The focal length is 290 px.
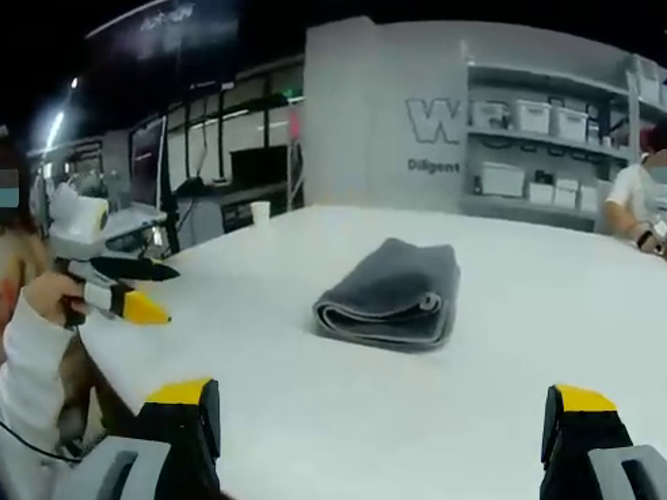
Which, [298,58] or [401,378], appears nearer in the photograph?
[401,378]

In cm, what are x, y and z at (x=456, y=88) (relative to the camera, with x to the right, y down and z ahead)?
(114.6, -161.0, 231.2)

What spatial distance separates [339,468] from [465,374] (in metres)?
0.18

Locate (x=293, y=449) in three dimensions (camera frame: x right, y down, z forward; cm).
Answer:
(-4.2, 17.4, 20.8)

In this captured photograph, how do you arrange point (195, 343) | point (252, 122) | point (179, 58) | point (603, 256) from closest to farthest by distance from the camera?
1. point (195, 343)
2. point (179, 58)
3. point (603, 256)
4. point (252, 122)

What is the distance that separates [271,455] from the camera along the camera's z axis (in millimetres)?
200

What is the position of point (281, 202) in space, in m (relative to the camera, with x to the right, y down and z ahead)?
(-0.583, -0.522, 3.121)

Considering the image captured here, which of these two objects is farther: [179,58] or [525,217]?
[525,217]

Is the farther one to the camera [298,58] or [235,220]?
[298,58]

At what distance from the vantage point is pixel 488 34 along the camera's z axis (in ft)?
6.41

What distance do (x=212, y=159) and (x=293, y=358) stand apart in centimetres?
475.0

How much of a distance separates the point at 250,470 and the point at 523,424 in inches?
10.09

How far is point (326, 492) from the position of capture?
16.4cm

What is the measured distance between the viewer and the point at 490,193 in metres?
2.16

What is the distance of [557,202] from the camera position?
6.199ft

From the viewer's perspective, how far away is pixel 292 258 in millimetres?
693

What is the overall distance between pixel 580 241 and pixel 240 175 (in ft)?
11.98

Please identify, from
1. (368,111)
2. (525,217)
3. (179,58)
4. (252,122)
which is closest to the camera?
(179,58)

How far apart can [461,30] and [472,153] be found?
137.3 centimetres

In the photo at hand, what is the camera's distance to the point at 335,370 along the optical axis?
0.31 metres

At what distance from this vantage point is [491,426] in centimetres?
20.4

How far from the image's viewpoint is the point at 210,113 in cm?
408.2

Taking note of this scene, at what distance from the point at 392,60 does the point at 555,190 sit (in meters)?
2.04
